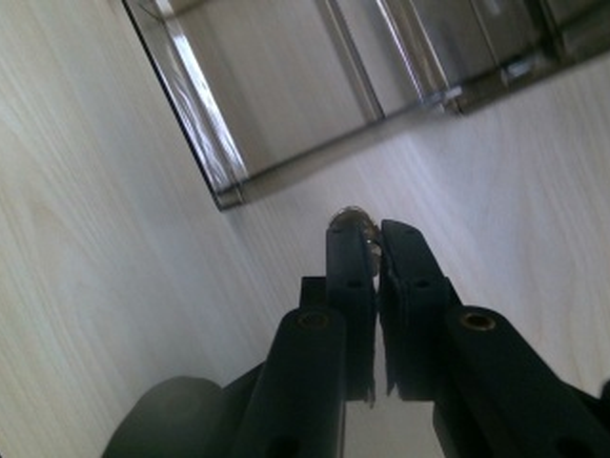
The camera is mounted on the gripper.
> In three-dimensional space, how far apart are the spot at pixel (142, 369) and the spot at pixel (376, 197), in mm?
around 127 millimeters
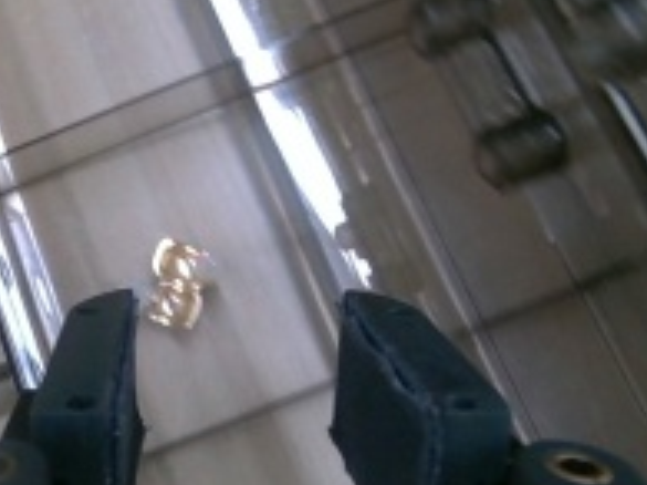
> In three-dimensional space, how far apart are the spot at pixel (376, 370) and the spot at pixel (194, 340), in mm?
around 82 millimeters
